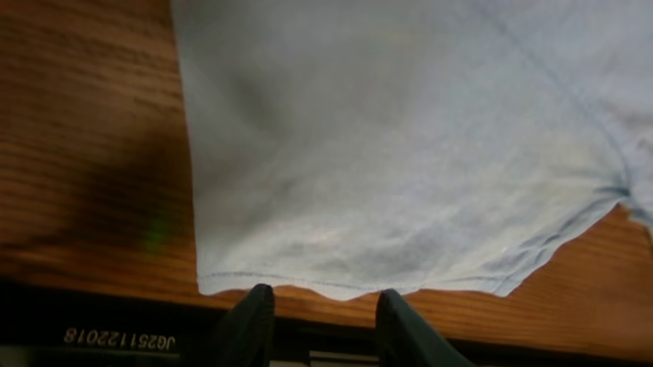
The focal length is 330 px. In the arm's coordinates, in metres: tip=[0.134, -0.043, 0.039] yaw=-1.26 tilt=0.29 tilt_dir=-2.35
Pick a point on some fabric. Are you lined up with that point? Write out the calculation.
Fabric: pixel (420, 130)
Going straight down, the gripper lands at: (309, 183)
Gap right in the picture ≈ 0.043 m
Gap up in the picture ≈ 0.022 m
Picture right, in the arm's axes = (cos(yaw), sin(yaw)) = (cos(-1.26), sin(-1.26)) = (0.306, -0.952)
Picture up, in the arm's axes = (-sin(yaw), cos(yaw)) = (0.952, 0.306)
Move = gap right × picture right + gap up × picture up = 0.043 × (0.306, -0.952) + 0.022 × (0.952, 0.306) = (0.034, -0.034) m
New position = tip + move = (0.134, -0.043) + (0.034, -0.034) = (0.168, -0.077) m
Length of the move = √(0.034² + (-0.034)²) = 0.048 m
Lined up (within 0.02 m)? 0.048 ≥ 0.02, so no
